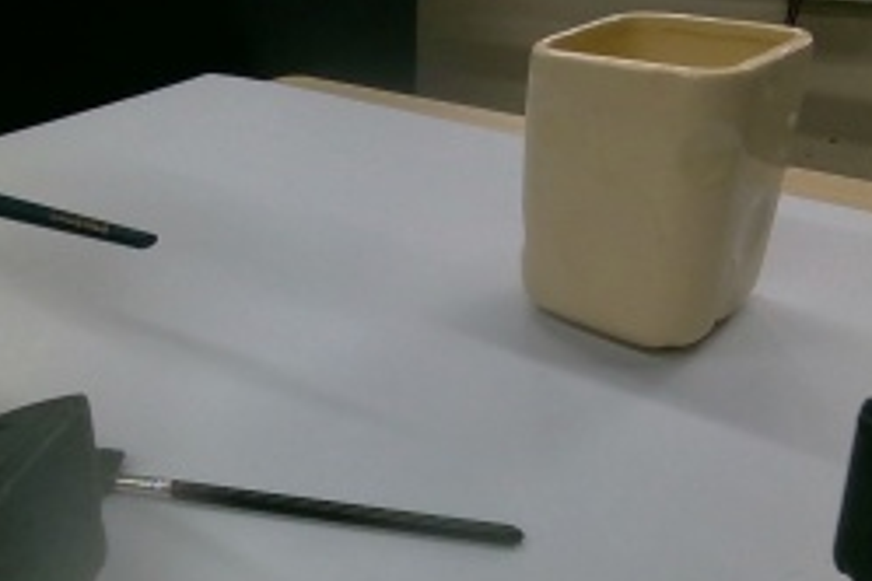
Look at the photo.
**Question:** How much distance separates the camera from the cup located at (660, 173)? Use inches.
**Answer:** Approximately 10.1 in.

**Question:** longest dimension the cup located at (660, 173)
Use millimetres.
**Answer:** Probably 138 mm.

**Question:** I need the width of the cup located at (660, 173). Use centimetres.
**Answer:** Just about 9.7 cm.

